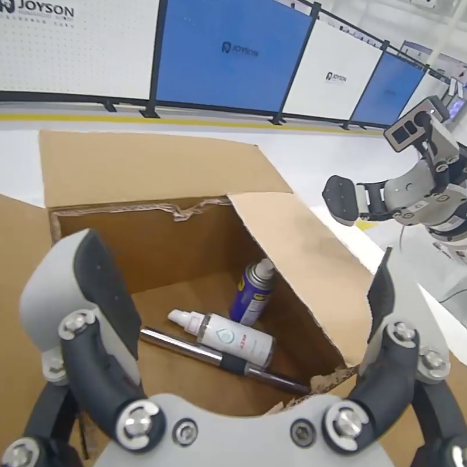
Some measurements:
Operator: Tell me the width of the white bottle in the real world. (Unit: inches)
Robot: Around 1.6 in across.
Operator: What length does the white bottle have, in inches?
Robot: I make the white bottle about 5.6 in.
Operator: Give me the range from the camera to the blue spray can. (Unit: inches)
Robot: That's 13.5 in.
